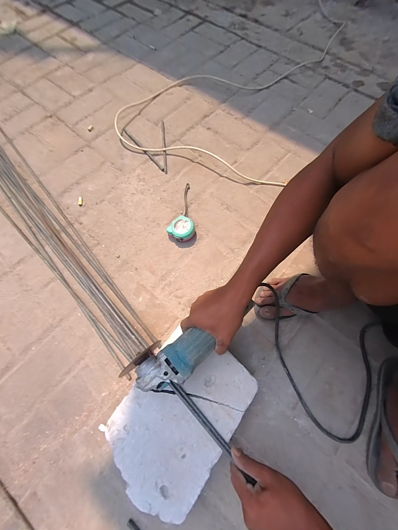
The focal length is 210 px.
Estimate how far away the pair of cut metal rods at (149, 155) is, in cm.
70.5
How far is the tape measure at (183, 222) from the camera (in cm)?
59.7
